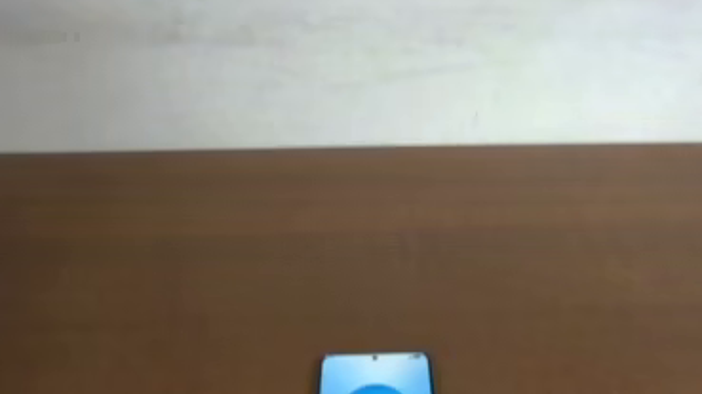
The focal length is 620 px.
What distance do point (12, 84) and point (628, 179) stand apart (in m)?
0.615

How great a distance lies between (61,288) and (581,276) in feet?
1.359

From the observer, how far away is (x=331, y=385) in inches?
15.61

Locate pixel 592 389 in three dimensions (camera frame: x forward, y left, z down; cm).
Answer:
(39.4, -16.2, 12.9)

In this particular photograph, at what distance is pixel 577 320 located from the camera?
17.62 inches

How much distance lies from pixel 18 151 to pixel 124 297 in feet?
0.944

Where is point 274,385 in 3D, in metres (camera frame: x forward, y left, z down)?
(0.409, 0.050, 0.126)

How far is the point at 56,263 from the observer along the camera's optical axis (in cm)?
52.2

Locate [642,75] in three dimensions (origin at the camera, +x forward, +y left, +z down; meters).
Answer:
(0.624, -0.299, -0.125)

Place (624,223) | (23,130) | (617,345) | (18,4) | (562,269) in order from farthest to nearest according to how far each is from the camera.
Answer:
1. (23,130)
2. (18,4)
3. (624,223)
4. (562,269)
5. (617,345)

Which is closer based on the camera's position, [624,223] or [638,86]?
[624,223]

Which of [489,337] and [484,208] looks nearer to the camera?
[489,337]

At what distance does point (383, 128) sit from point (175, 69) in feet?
0.699

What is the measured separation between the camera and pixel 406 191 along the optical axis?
1.966 feet

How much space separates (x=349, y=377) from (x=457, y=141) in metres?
0.342

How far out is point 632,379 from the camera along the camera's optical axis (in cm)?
39.9

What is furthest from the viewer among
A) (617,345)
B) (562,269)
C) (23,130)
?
(23,130)

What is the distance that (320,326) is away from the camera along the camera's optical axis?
45.3cm

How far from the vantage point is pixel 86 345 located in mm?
445

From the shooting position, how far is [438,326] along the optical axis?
17.68 inches

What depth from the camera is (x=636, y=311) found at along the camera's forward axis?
453mm

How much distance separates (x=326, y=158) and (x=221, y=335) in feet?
0.836

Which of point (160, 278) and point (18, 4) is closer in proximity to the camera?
point (160, 278)
